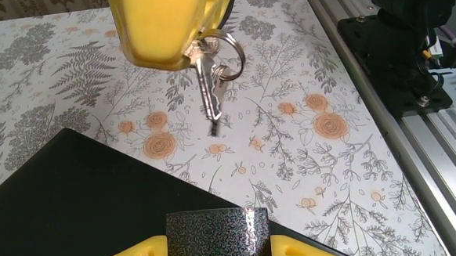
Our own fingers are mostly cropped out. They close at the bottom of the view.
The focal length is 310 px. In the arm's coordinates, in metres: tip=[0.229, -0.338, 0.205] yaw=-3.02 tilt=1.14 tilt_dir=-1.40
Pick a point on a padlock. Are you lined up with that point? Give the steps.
Padlock: at (215, 242)
Going straight down, the gripper lands at: (220, 253)
Error right in the image ≈ -0.001 m
Error up in the image ≈ 0.000 m
Image right, in the arm's axes = (cos(yaw), sin(yaw)) = (cos(-3.02), sin(-3.02)) = (-0.993, -0.121)
Image up, in the arm's axes = (-sin(yaw), cos(yaw)) = (0.121, -0.993)
Move = error right × image right + error up × image up = -0.001 × (-0.993, -0.121) + 0.000 × (0.121, -0.993) = (0.001, 0.000) m
Goal = tip + move = (0.229, -0.338) + (0.001, 0.000) = (0.230, -0.338) m
Distance to move = √(0.001² + 0.000²) = 0.001 m
Lined up (within 0.02 m)? 0.001 < 0.02, so yes
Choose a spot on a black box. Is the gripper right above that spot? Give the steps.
Black box: at (63, 203)
Going straight down, the gripper lands at: (220, 253)
Error right in the image ≈ -0.070 m
Error up in the image ≈ 0.030 m
Image right, in the arm's axes = (cos(yaw), sin(yaw)) = (cos(-3.02), sin(-3.02)) = (-0.993, -0.121)
Image up, in the arm's axes = (-sin(yaw), cos(yaw)) = (0.121, -0.993)
Move = error right × image right + error up × image up = -0.070 × (-0.993, -0.121) + 0.030 × (0.121, -0.993) = (0.073, -0.021) m
Goal = tip + move = (0.229, -0.338) + (0.073, -0.021) = (0.302, -0.359) m
Distance to move = √(0.073² + (-0.021)²) = 0.076 m
Lined up (within 0.02 m)? 0.076 ≥ 0.02, so no
